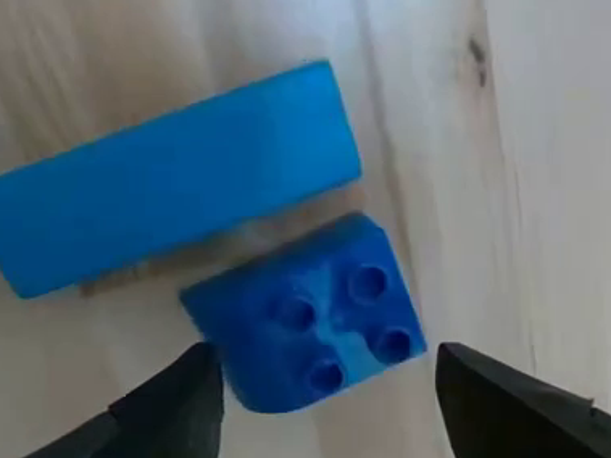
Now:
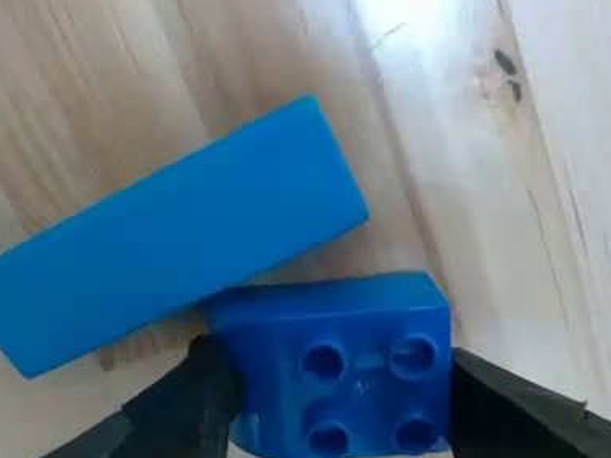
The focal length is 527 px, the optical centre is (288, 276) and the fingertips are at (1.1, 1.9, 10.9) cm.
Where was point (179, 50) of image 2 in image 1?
[202, 11]
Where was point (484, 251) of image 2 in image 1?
[440, 214]
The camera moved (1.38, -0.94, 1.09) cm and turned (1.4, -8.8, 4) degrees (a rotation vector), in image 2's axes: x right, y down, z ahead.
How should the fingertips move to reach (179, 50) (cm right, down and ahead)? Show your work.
Match in image 1: (202, 11)
Lens distortion: small
Without the rotation = (202, 11) rotated by (-1.4, 8.8, -4) degrees = (267, 35)
Shift in x = 267 − 179 = 88 px
Pixels from centre = 267 − 288 = -21 px
Depth = (focal length × move right − pixels from centre × move ahead) ÷ shift = (527 × 1.38 − (-21) × 1.09) ÷ 88 = (727.26 − (-22.89)) ÷ 88 = 750.15 ÷ 88 = 8.5 cm
Right of the camera = (x − centre x) × depth ÷ focal length = (179 − 288) × 8.5 ÷ 527 = -1.8 cm
Down from the camera = (y − centre y) × depth ÷ focal length = (50 − 276) × 8.5 ÷ 527 = -3.6 cm
Offset = (right, down, depth) − fingertips = (-1.8, -3.6, 8.5) − (1.1, 1.9, 10.9) = (-2.9, -5.5, -2.4) cm
Between the fingers? no
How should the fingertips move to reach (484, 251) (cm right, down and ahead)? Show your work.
Match in image 1: (440, 214)
Lens distortion: small
Without the rotation = (440, 214) rotated by (-1.4, 8.8, -4) degrees = (527, 210)
Shift in x = 527 − 484 = 43 px
Pixels from centre = 527 − 288 = 239 px
Depth = (focal length × move right − pixels from centre × move ahead) ÷ shift = (527 × 1.38 − 239 × 1.09) ÷ 43 = (727.26 − 260.51) ÷ 43 = 466.75 ÷ 43 = 10.9 cm
Right of the camera = (x − centre x) × depth ÷ focal length = (484 − 288) × 10.9 ÷ 527 = 4.1 cm
Down from the camera = (y − centre y) × depth ÷ focal length = (251 − 276) × 10.9 ÷ 527 = -0.5 cm
Offset = (right, down, depth) − fingertips = (4.1, -0.5, 10.9) − (1.1, 1.9, 10.9) = (3.0, -2.4, 0.0) cm
Between the fingers? no
